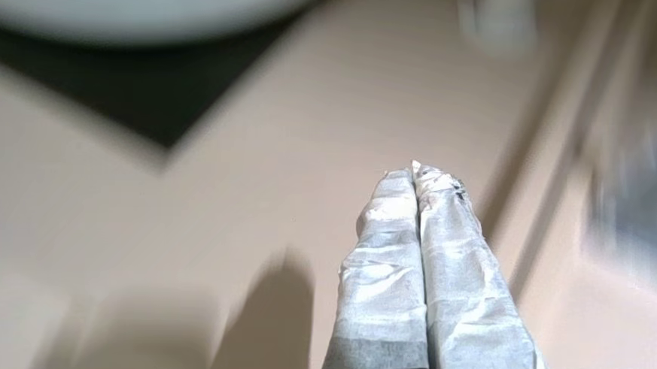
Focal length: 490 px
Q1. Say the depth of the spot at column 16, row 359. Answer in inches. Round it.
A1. ~8 inches

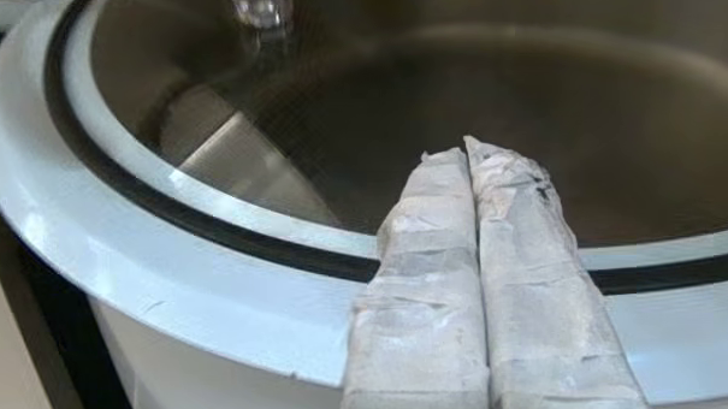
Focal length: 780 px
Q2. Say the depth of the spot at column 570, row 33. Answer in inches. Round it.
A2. ~15 inches

